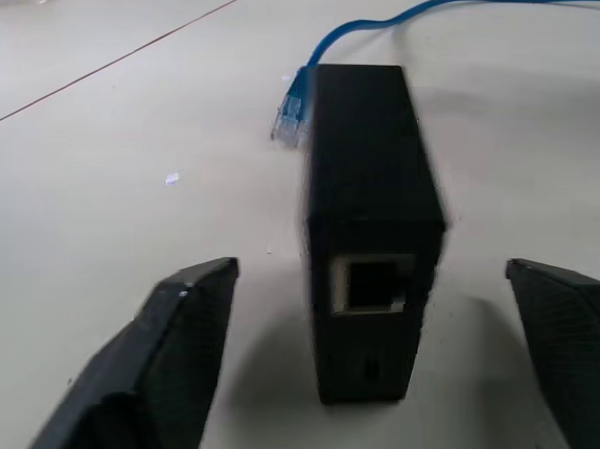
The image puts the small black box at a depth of 6.3 cm.
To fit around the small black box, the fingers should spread 2.0 cm.
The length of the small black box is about 7.2 cm.
